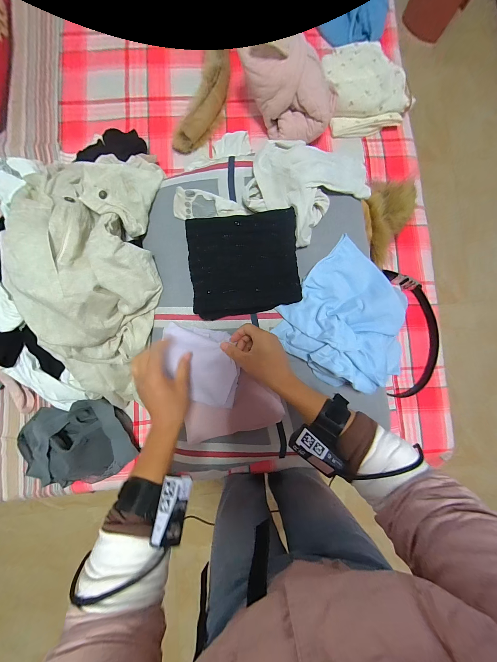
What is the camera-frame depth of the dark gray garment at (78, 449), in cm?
62.2
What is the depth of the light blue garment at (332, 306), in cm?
45.4
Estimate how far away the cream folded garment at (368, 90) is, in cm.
78.0
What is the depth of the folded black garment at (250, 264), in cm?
43.9
